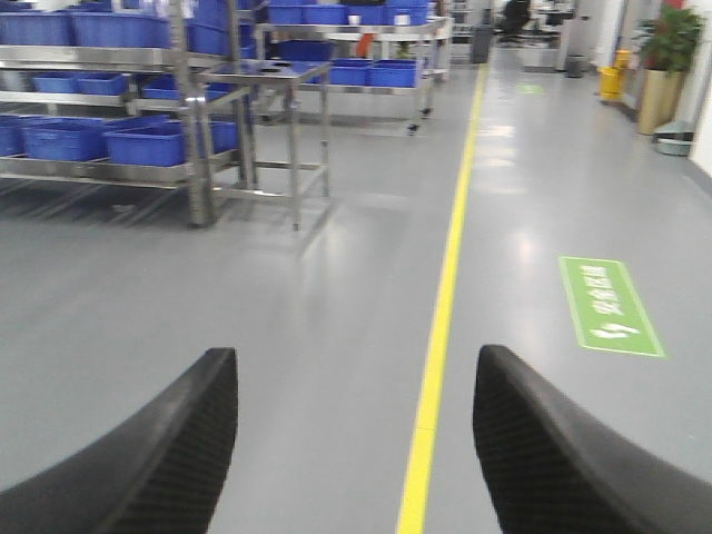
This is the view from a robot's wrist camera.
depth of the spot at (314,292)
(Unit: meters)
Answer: 2.303 meters
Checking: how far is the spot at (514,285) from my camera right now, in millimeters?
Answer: 2243 millimeters
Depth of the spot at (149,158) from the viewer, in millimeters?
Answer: 2724 millimeters
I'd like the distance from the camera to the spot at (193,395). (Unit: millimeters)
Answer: 96 millimeters
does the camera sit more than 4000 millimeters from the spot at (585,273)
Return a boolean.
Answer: false
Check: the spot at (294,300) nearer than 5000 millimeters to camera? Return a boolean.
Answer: true
